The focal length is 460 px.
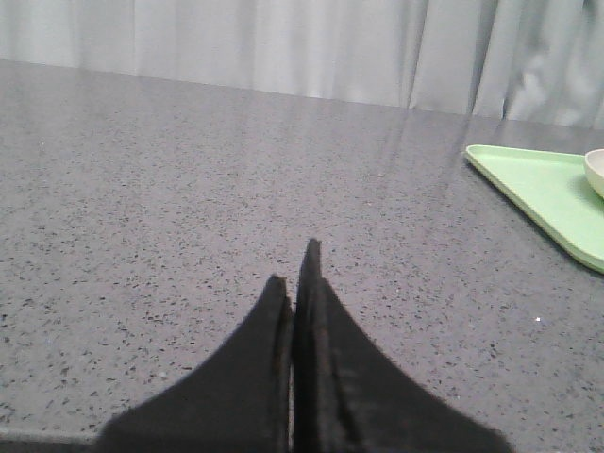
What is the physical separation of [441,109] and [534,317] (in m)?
0.57

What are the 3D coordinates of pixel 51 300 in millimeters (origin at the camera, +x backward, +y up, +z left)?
(-232, -47, 125)

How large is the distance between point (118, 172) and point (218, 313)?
0.661ft

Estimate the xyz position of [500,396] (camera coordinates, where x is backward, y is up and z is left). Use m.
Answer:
(-0.210, -0.086, -0.089)

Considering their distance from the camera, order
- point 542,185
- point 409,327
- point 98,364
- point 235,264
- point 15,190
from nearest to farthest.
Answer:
point 98,364 < point 409,327 < point 235,264 < point 15,190 < point 542,185

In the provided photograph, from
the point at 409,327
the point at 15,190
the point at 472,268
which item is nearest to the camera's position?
the point at 409,327

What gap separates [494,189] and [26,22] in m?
0.70

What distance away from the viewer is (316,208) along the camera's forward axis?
36.9cm

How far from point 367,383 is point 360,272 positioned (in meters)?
0.22

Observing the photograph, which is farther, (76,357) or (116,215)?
(116,215)

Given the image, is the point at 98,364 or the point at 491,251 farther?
the point at 491,251

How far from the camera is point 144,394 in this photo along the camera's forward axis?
188mm

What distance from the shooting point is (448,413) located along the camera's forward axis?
6.2 centimetres

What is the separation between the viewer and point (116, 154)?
1.388 ft

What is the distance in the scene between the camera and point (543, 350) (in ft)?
0.80

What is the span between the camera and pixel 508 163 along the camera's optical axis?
53.4 centimetres

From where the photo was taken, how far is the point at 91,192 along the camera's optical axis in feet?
1.13

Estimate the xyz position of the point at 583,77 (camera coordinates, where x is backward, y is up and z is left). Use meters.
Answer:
(-0.776, 0.212, -0.467)

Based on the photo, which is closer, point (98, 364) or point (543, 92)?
point (98, 364)

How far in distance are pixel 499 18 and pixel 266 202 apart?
0.56m

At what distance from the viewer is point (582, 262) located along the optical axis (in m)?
0.33

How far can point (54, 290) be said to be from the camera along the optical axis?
0.24 meters

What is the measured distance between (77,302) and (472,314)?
21.2 centimetres
